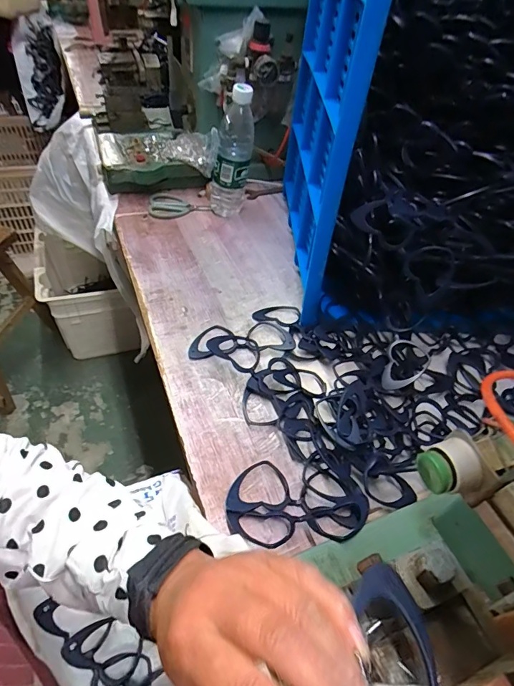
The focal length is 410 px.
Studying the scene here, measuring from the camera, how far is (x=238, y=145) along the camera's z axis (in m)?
0.747

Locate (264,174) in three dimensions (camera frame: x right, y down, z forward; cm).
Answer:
(1.7, -38.3, 93.1)

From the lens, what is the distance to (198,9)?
673mm

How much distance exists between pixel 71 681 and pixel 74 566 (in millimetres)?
239

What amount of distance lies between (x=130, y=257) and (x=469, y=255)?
522mm

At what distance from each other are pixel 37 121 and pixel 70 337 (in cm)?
103.4

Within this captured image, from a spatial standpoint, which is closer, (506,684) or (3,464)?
(506,684)

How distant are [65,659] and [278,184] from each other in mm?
898

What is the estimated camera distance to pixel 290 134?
2.620 feet

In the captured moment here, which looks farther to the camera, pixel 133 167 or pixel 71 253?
pixel 71 253

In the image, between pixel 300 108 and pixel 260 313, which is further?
pixel 300 108

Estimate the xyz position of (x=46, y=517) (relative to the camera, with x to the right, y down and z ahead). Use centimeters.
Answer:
(-14.2, 11.8, 27.8)

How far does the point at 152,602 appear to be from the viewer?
237mm

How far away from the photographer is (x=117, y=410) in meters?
1.311

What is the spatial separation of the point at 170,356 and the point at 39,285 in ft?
2.894

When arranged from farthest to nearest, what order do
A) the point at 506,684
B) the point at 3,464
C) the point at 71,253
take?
the point at 71,253
the point at 3,464
the point at 506,684

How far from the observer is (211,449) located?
489 millimetres

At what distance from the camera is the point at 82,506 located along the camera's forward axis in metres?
0.284

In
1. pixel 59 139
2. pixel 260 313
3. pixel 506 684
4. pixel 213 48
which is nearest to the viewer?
pixel 506 684

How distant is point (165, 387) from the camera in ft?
1.776

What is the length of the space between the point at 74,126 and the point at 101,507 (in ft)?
3.307

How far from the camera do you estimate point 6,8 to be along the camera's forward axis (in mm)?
1031

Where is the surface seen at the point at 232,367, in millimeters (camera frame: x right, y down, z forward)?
(-34, 34, 571)
